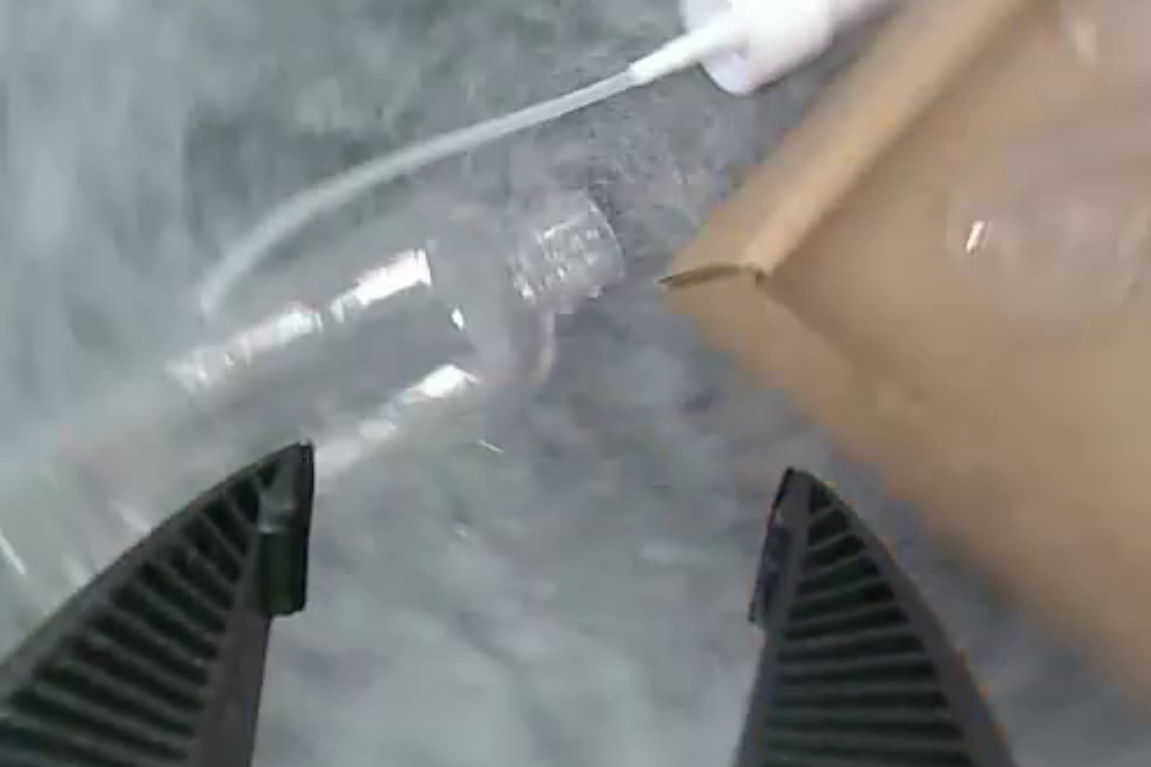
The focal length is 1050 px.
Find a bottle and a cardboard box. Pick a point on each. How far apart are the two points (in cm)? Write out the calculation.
Bottle: at (377, 347), depth ≈ 20.7 cm
Cardboard box: at (1003, 417), depth ≈ 22.2 cm
Difference in the image plane ≈ 13.2 cm
Depth difference = 22.2 − 20.7 = 1.5 cm
Total distance = √(difference in the image plane² + depth difference²) = √(13.2² + 1.5²) = 13.3 cm
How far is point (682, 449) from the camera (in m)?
0.210
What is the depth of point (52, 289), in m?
0.202
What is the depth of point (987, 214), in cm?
22.1
